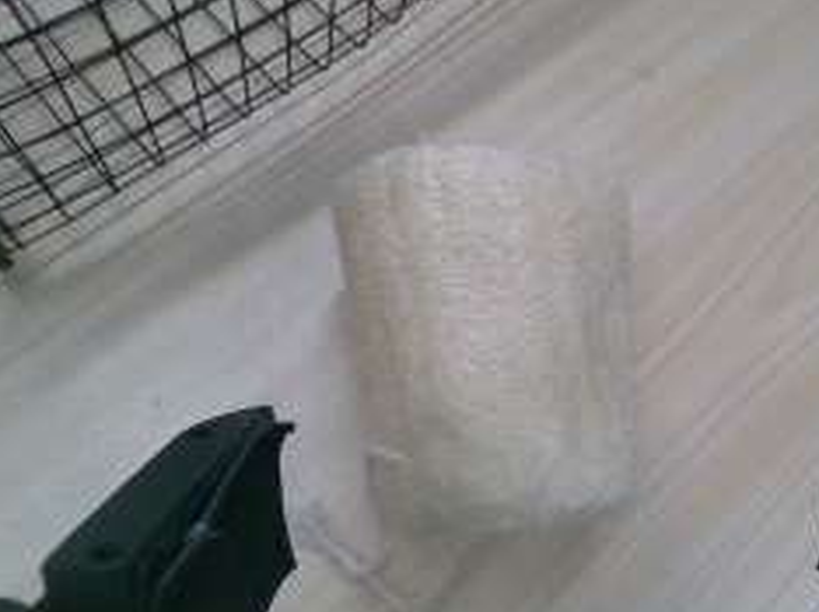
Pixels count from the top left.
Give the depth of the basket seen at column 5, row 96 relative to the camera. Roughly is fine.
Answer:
I'd estimate 19 centimetres.
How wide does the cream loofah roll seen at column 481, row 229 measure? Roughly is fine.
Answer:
Around 6 centimetres, I'd say.
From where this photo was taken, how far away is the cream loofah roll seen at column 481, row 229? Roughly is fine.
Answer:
Close to 14 centimetres.
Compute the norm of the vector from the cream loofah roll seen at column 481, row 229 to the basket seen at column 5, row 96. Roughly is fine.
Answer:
About 13 centimetres apart.
